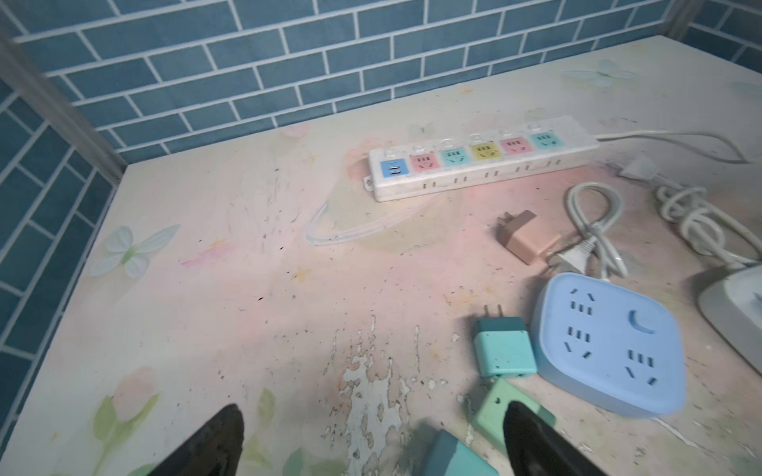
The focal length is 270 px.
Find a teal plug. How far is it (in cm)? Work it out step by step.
Pixel: (501, 341)
Edge pixels: (475, 349), (528, 336)
Size in pixels = sqrt((528 - 475)**2 + (349 - 336)**2) = 55 px
Real size ~ 4.5 cm
Depth = focal length * real size / size in pixels = 270 * 4.5 / 55 = 22.1 cm
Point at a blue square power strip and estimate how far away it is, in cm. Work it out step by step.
Pixel: (607, 344)
Edge pixels: (591, 402), (633, 292)
Size in pixels = sqrt((633 - 591)**2 + (402 - 292)**2) = 118 px
Real size ~ 10.0 cm
Depth = focal length * real size / size in pixels = 270 * 10.0 / 118 = 22.9 cm
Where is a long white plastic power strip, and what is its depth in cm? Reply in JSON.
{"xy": [551, 144], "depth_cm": 35.0}
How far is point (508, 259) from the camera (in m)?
0.297
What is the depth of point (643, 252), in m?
0.287
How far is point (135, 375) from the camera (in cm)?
27.1
